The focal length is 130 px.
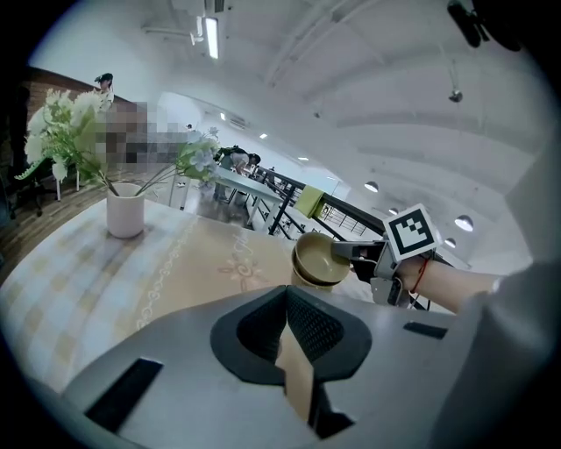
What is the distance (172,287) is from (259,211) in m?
2.533

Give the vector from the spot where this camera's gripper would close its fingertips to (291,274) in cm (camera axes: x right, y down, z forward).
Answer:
(1.8, 9.2, 24.8)

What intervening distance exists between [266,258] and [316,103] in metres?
4.369

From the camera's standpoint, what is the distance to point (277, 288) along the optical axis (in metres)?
0.101

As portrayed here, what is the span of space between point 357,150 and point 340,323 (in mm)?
5323

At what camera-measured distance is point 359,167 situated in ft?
14.015

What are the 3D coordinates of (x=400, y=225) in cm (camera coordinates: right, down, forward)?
(17.1, 0.5, 15.5)

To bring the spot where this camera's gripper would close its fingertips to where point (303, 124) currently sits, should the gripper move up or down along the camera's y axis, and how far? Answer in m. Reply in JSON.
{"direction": "up", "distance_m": 3.015}

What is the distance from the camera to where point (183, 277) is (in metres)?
0.193

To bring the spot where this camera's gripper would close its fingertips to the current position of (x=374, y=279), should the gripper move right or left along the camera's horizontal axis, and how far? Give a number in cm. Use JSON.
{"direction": "right", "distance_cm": 15.0}

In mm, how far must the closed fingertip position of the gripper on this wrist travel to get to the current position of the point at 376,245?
170

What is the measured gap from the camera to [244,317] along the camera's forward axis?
6.1 centimetres

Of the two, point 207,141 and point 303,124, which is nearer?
point 207,141

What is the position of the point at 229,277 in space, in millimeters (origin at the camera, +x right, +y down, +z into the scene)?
(-108, 113, 249)

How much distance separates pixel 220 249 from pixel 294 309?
0.902 ft

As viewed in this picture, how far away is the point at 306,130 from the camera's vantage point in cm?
351.6

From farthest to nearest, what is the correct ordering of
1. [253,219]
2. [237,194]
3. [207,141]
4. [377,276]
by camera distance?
[237,194] > [253,219] > [207,141] > [377,276]

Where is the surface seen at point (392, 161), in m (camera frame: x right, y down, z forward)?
(3.700, -2.050, 3.463)

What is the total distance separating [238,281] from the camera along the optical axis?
25.1 cm

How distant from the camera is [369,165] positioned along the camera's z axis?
13.795ft

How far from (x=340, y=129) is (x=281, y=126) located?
184.4cm

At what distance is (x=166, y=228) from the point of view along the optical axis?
0.266m

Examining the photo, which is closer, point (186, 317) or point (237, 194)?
point (186, 317)

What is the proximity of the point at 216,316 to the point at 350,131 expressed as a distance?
4.820m

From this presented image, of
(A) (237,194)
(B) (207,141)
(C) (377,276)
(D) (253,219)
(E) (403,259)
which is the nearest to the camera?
(E) (403,259)

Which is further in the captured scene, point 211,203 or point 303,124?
point 303,124

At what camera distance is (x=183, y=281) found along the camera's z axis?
185mm
